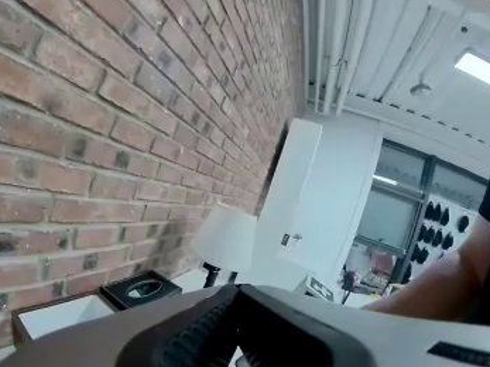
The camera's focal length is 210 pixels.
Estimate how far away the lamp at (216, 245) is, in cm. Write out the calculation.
Physical span ≈ 18.8 cm
Edges: (195, 237), (250, 260)
Apparent span = √((250 - 195)² + (260 - 237)²) = 60 px
Distance = focal length × physical span / apparent span = 210 × 18.8 / 60 = 65.8 cm
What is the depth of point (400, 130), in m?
2.588
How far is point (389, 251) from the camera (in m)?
2.597
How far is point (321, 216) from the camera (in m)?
2.550
